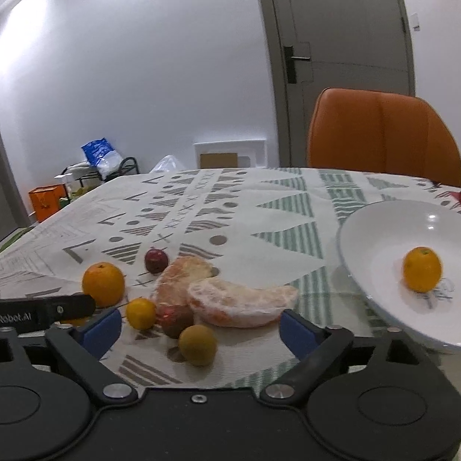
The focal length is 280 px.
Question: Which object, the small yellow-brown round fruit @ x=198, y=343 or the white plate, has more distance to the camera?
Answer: The white plate

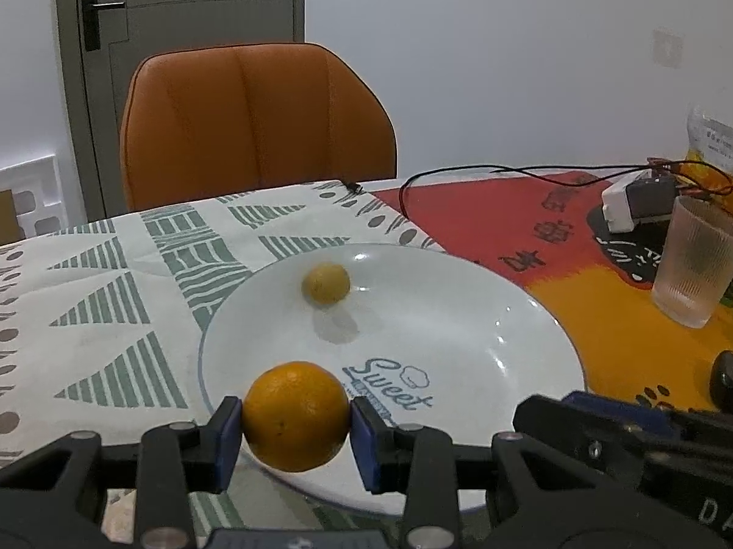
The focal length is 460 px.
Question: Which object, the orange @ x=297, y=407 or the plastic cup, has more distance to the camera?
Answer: The plastic cup

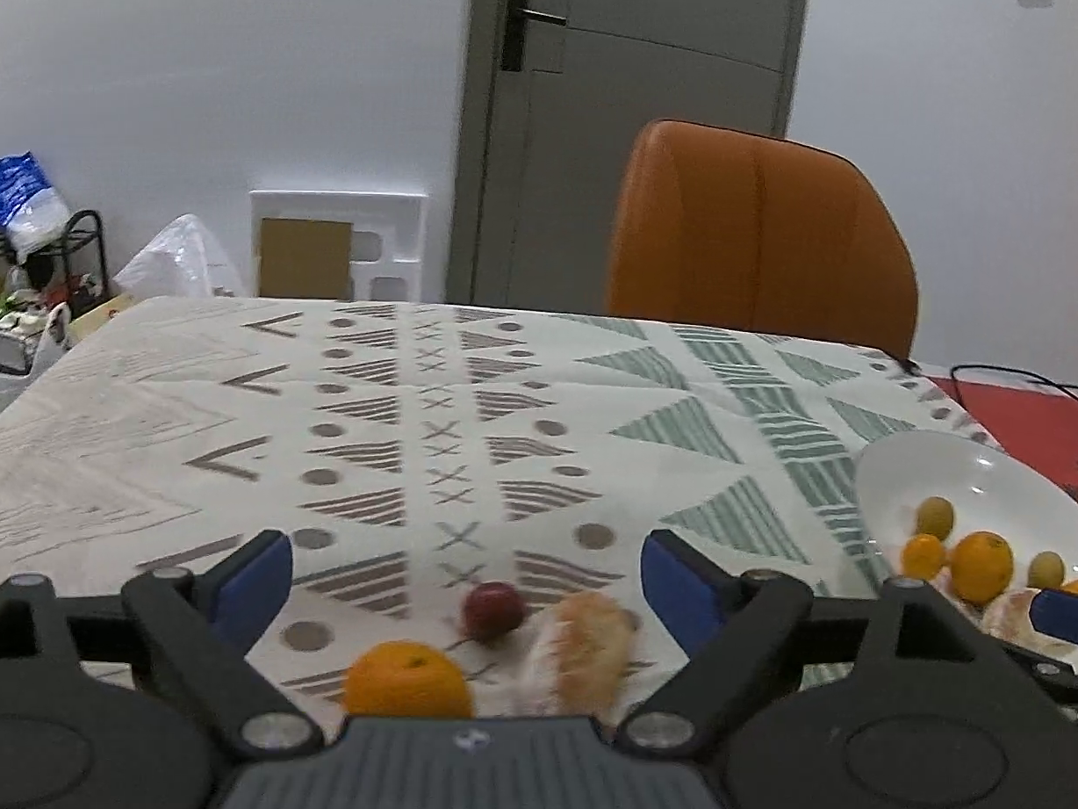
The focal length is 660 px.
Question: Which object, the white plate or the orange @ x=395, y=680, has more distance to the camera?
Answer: The white plate

